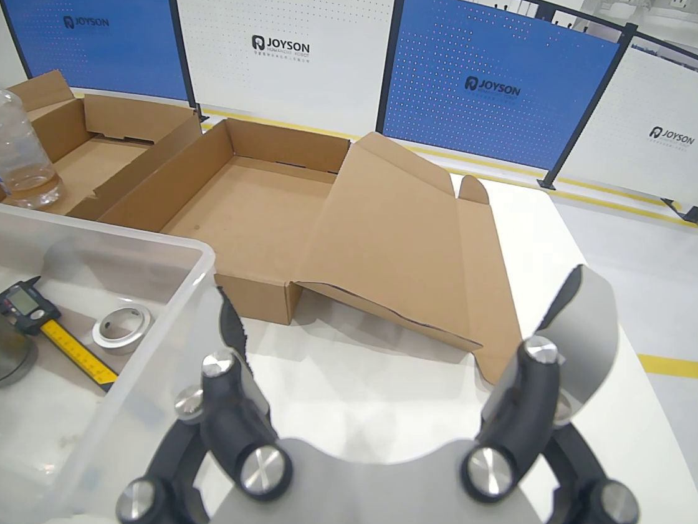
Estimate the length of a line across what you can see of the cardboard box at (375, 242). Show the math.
Actual size ~ 48.0 cm
Opposite edges: (143, 180), (507, 277)
Size in pixels = sqrt((507 - 143)**2 + (277 - 180)**2) = 377 px
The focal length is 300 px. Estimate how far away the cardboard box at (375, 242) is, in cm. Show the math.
Depth = focal length * actual size / size in pixels = 300 * 48.0 / 377 = 38.2 cm
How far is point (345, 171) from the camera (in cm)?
41.8
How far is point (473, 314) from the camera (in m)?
0.359
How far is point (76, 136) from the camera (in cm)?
46.6
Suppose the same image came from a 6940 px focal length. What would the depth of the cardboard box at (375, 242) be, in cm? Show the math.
Depth = focal length * actual size / size in pixels = 6940 * 48.0 / 377 = 883.6 cm
